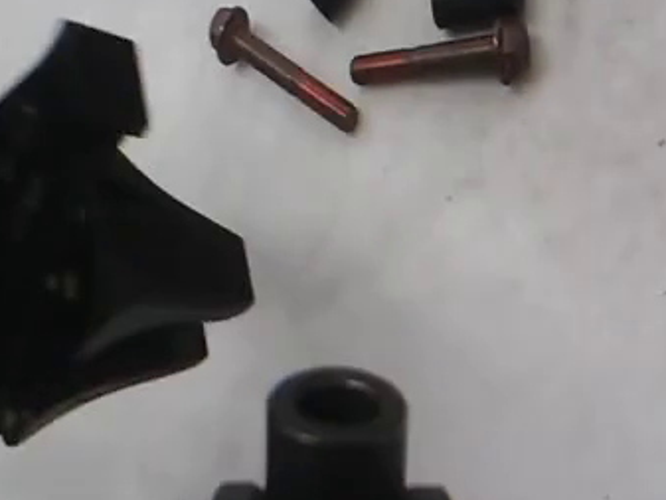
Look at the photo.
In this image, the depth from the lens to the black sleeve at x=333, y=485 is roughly 9.8 cm.
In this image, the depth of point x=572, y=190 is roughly 30.6 cm.
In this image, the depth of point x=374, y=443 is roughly 9.8 cm.
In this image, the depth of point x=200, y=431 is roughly 36.4 cm.
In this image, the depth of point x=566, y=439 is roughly 29.4 cm.
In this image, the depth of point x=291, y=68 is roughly 35.7 cm.
